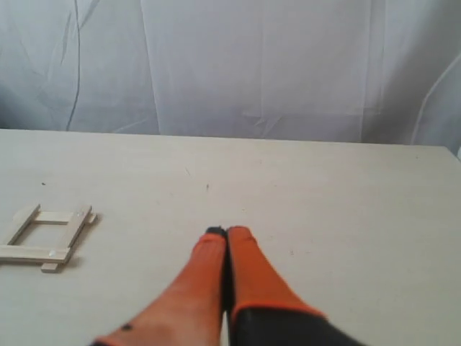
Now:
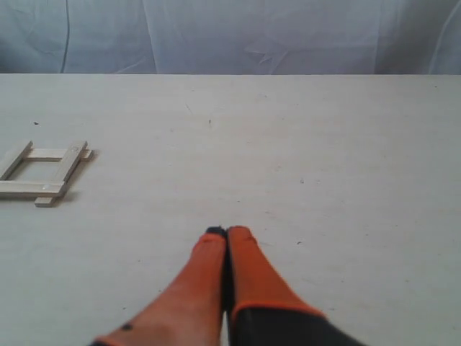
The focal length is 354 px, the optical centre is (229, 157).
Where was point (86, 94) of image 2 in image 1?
[92, 153]
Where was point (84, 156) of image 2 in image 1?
[89, 220]
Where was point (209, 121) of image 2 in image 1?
[207, 186]
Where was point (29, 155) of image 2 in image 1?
[37, 218]
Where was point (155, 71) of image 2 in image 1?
[157, 130]
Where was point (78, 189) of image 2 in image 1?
[82, 255]
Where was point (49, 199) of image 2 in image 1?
[55, 265]
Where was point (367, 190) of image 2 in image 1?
[352, 264]
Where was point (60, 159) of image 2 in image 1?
[67, 223]
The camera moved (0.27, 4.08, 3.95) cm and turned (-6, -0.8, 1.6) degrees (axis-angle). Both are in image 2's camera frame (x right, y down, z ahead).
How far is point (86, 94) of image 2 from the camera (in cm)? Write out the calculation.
Same point in image 1: (92, 153)
Lens distortion: small
With the camera's turn undone = (92, 153) rotated by (6, 0.8, -1.6) degrees = (96, 120)
Parallax in y = 120 - 94 = 26 px
Pixels from centre = 120 - 157 = -37 px
Depth = (focal length * move down - pixels from centre * move ahead) / parallax = (354 * 4.08 - (-37) * 3.95) / 26 = (1444.32 - (-146.15)) / 26 = 1590.47 / 26 = 61.2 cm
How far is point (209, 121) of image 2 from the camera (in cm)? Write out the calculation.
Same point in image 1: (207, 186)
Lens distortion: small
With the camera's turn undone = (207, 186) rotated by (6, 0.8, -1.6) degrees = (212, 149)
Parallax in y = 149 - 121 = 28 px
Pixels from centre = 149 - 157 = -8 px
Depth = (focal length * move down - pixels from centre * move ahead) / parallax = (354 * 4.08 - (-8) * 3.95) / 28 = (1444.32 - (-31.6)) / 28 = 1475.92 / 28 = 52.7 cm
